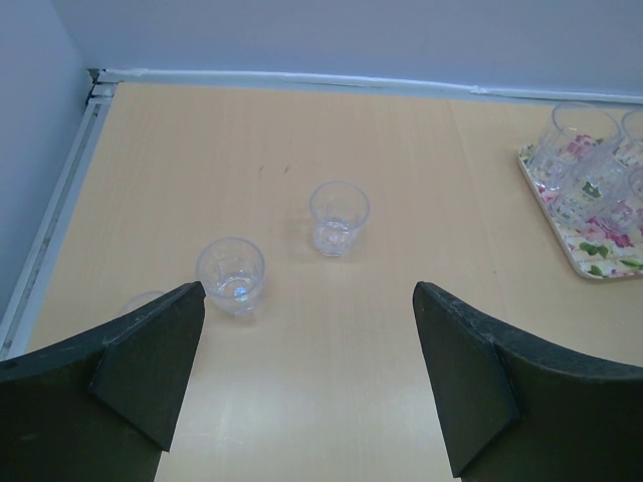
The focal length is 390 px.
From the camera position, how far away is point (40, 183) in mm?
485

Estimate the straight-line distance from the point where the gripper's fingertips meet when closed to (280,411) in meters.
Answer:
0.27

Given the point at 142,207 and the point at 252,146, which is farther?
the point at 252,146

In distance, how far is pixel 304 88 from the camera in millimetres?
609

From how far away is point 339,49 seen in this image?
586mm

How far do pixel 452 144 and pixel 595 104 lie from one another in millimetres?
305

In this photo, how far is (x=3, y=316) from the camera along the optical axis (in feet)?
1.36

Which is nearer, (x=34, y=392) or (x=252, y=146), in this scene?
(x=34, y=392)

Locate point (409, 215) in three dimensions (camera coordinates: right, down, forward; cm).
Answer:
(10.8, -4.0, 49.8)

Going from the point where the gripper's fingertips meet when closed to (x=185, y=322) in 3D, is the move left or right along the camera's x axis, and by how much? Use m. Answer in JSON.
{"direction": "left", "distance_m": 0.040}

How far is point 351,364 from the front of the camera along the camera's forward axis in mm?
400

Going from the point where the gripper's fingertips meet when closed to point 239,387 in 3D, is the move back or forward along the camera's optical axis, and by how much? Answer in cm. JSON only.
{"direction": "forward", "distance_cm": 23.0}

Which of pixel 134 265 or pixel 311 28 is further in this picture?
pixel 311 28

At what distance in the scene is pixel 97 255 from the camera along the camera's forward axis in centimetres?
43.6

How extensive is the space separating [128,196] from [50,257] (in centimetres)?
10.9

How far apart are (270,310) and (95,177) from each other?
0.933ft

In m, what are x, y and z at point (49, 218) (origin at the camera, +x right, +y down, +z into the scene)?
(-0.336, -0.035, 0.475)

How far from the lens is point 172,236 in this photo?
455 millimetres

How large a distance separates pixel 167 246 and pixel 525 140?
526 mm

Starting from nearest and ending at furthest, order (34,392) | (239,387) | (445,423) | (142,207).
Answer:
(34,392)
(445,423)
(239,387)
(142,207)

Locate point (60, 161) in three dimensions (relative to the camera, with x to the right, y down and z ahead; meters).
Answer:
(-0.356, -0.115, 0.525)

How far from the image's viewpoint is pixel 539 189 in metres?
0.53

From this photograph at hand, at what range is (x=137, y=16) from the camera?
1.755 ft

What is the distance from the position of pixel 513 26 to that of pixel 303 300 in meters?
0.49

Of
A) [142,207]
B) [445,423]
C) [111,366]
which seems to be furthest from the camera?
[142,207]

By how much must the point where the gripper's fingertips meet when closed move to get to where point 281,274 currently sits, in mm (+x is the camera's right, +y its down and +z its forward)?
(-42, 15, 294)

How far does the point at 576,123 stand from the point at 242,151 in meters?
0.49
